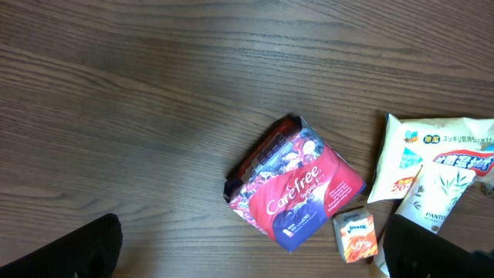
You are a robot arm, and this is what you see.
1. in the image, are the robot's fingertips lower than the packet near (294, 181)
yes
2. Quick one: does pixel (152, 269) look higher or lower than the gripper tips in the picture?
lower
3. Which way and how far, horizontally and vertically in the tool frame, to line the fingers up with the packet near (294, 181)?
2.0 inches to the right; 3.6 inches down
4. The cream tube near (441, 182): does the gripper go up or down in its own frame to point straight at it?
down
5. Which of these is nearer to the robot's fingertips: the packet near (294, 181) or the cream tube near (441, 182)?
packet
